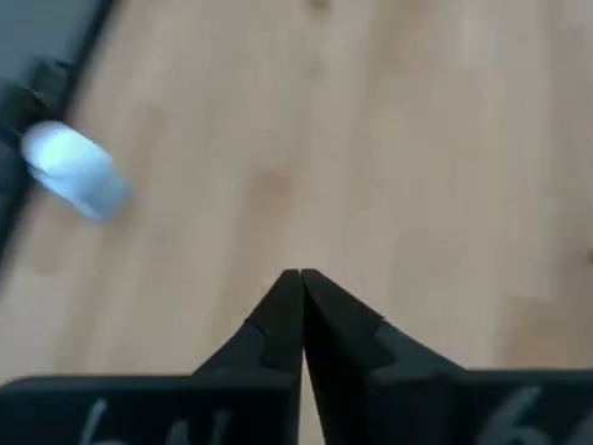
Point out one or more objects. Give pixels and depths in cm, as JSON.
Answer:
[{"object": "lone bottle", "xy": [73, 172], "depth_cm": 28.5}]

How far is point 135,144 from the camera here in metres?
0.380

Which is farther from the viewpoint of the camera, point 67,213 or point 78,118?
point 78,118

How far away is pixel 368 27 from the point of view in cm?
44.3

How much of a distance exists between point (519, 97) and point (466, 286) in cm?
21.4

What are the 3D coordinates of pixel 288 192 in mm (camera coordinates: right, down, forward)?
(-8, -28, 371)

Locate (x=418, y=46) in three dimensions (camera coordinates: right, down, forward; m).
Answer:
(0.130, -0.190, 0.438)

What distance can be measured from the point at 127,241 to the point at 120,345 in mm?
89

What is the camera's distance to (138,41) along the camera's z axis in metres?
0.421

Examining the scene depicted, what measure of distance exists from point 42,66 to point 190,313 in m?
0.275

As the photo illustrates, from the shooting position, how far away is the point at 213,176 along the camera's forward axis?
0.373m

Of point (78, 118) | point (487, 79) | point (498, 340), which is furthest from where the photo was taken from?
point (487, 79)

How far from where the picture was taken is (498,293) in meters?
0.350

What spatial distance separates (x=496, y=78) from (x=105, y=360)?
0.461 meters

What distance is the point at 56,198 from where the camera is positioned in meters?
0.357

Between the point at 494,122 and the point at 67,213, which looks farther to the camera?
the point at 494,122

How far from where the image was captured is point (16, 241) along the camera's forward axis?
34.2cm

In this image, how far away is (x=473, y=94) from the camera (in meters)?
0.422
